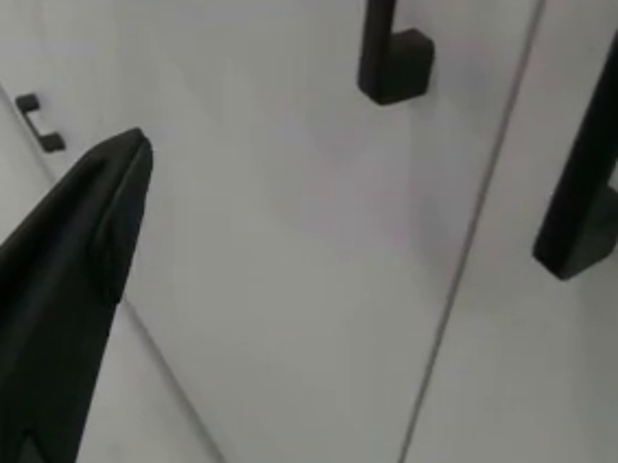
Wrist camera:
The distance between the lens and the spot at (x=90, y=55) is 59.4 cm.
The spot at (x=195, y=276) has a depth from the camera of 53.1 cm.
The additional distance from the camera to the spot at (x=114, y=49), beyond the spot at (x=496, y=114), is 33.4 cm.
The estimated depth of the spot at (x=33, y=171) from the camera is 98.6 cm.
